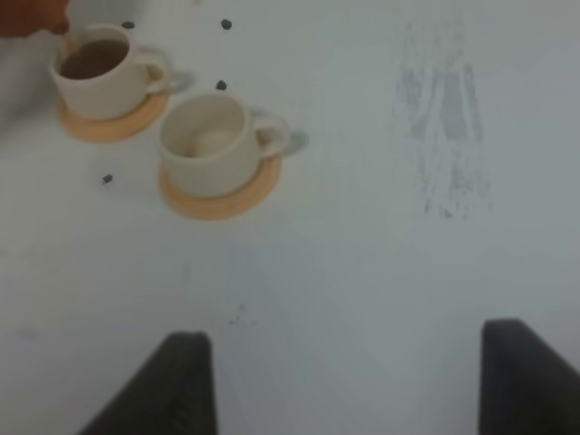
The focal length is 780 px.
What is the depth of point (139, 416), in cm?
9.1
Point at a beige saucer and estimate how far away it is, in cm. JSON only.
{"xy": [222, 207], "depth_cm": 44.7}
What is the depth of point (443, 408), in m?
0.357
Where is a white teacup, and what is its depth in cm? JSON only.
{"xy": [196, 140], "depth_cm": 46.8}
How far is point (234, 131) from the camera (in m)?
0.462
